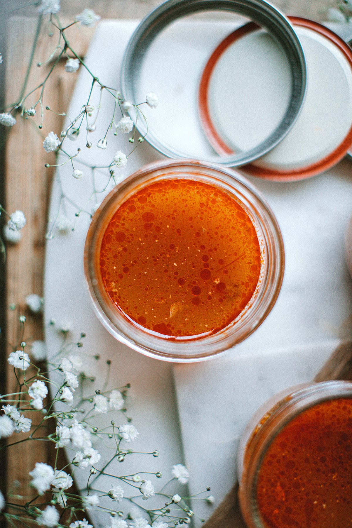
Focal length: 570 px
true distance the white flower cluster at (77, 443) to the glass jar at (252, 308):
9.4 cm.
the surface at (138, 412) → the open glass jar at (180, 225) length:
9.2 cm.
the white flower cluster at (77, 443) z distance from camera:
22.9 cm.
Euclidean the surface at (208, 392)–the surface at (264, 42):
17.0 cm.
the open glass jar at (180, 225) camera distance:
25.1 cm.
